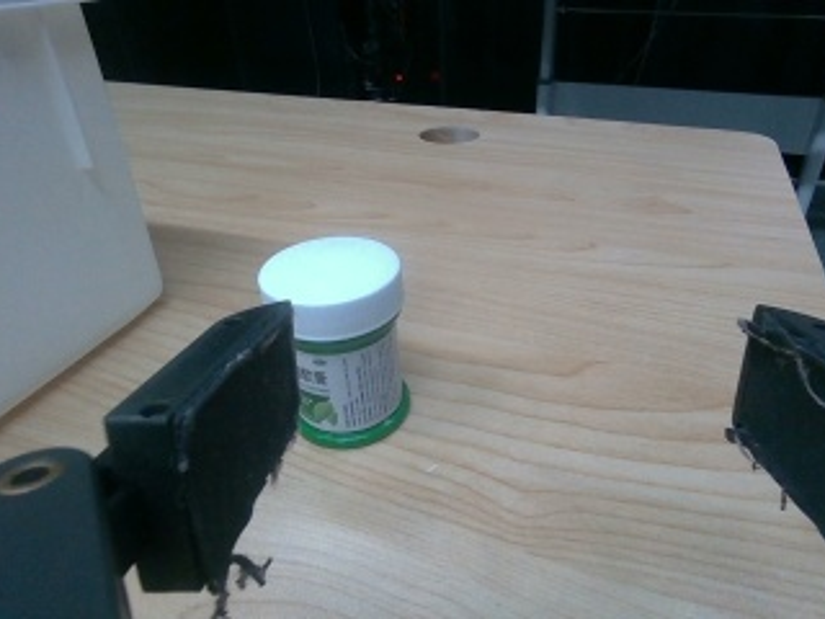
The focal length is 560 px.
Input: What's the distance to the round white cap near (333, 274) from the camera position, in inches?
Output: ~6 inches
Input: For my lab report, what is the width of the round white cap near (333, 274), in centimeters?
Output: ~4 centimeters
